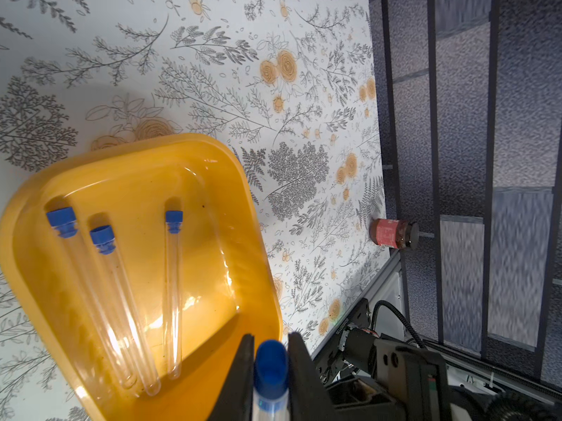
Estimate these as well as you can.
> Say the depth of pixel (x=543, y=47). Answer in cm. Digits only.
40.2
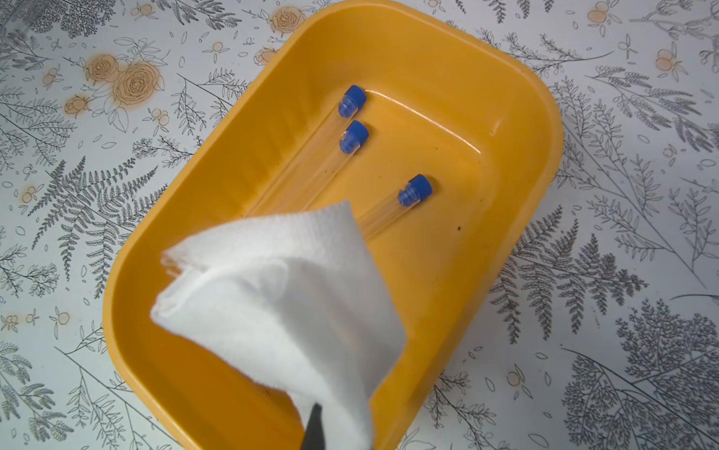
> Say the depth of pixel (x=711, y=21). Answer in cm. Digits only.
27.2
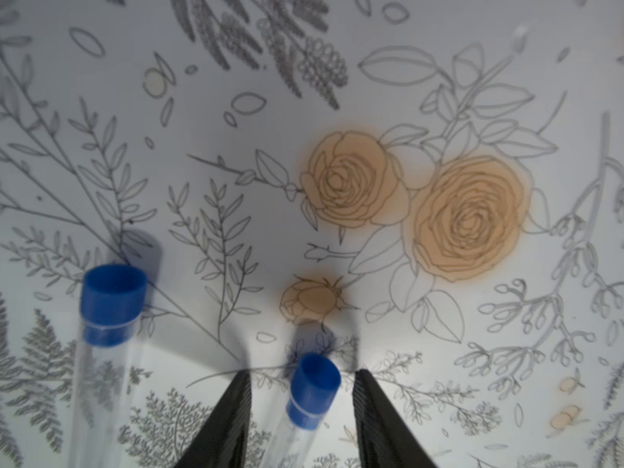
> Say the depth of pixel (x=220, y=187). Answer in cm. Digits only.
7.4
